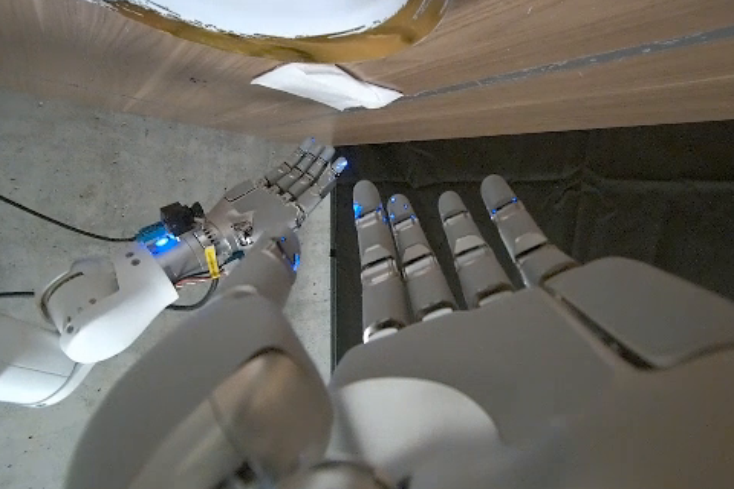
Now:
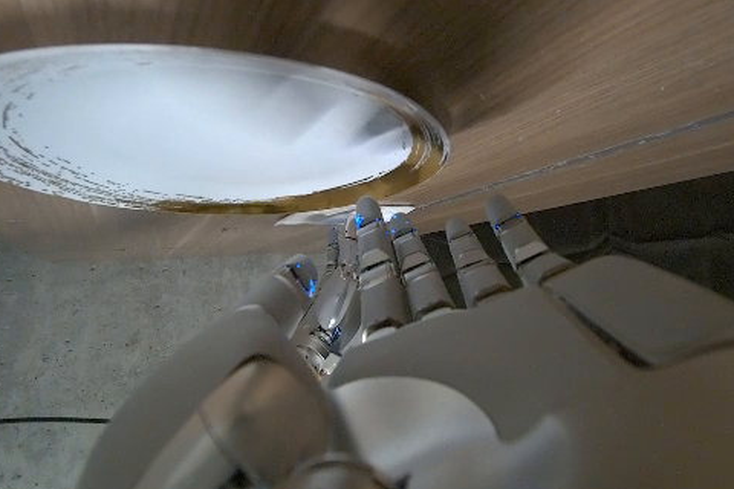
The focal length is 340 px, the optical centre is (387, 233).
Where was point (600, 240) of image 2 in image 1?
[573, 171]
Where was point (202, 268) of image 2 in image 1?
[167, 132]
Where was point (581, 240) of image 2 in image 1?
[556, 168]
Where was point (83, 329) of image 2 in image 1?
[30, 169]
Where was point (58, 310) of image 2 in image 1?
[0, 143]
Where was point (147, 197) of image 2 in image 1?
out of view
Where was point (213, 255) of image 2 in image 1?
[179, 120]
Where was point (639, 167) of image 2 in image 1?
[633, 90]
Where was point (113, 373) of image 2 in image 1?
[66, 222]
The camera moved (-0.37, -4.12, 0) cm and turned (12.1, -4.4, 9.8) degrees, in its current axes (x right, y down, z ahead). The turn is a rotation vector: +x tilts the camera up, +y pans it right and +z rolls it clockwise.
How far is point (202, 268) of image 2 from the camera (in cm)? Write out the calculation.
Match in image 1: (167, 132)
Lens distortion: small, but non-square pixels can throw off triangulation
Depth by eye ≈ 94.8 cm
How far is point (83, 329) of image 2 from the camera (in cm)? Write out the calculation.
Match in image 1: (30, 169)
Lens distortion: small, but non-square pixels can throw off triangulation
Depth by eye ≈ 79.1 cm
